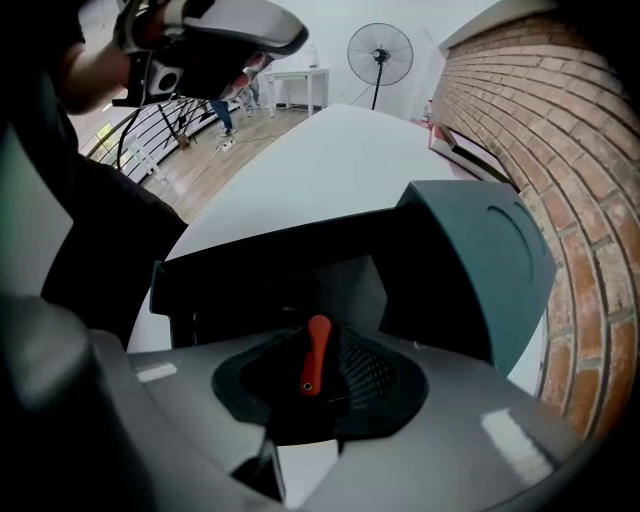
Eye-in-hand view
sensor-to-pixel (204, 181) distance: 1148 millimeters.
pixel (352, 150) ↔ pixel (321, 134) distance: 81 millimeters.
camera proximity pixel (302, 134) vs pixel (284, 158): Pixel (284, 158).
pixel (228, 187) distance to camera: 180 millimeters.
pixel (352, 150) depth value: 230 millimeters.
pixel (321, 134) distance from lens: 252 millimeters.
range to pixel (233, 232): 152 millimeters.
